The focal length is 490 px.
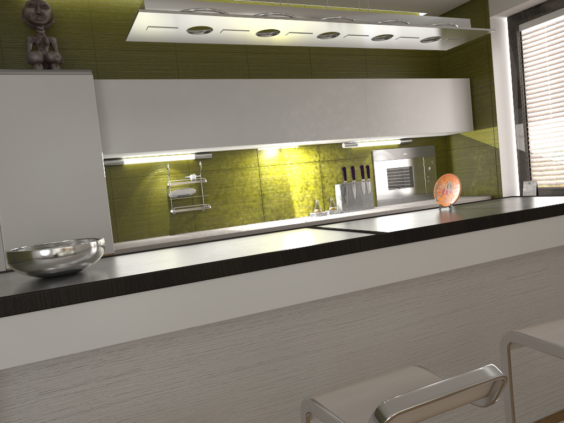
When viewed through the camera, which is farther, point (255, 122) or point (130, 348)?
point (255, 122)

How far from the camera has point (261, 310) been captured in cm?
165

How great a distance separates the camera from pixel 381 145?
160 inches

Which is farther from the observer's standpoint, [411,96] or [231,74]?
[411,96]

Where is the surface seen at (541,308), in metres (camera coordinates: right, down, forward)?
(1.36, 0.51, 2.55)

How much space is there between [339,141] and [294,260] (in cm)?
221

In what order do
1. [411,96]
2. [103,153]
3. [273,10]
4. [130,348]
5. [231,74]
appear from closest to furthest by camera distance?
[130,348]
[273,10]
[103,153]
[231,74]
[411,96]

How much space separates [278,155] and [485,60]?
183 cm

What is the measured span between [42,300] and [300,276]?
2.67 ft

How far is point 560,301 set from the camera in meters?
2.61

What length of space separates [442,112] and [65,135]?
9.16 feet

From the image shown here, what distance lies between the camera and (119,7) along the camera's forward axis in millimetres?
3175

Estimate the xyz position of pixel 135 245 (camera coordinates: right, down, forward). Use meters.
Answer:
(-0.87, 0.20, 2.88)

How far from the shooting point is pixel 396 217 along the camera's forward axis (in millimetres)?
2478

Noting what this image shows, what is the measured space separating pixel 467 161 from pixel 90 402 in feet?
11.6

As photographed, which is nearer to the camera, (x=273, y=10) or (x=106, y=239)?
(x=273, y=10)

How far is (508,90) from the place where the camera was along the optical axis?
3908 millimetres

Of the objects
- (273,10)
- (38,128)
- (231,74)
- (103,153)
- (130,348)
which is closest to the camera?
(130,348)

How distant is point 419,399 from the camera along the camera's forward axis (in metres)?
1.12

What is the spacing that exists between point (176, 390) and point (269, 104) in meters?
2.06

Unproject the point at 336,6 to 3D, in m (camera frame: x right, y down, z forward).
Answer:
(0.42, -1.58, 3.75)

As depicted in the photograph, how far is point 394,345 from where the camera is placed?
214cm

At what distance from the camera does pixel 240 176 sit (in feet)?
11.6
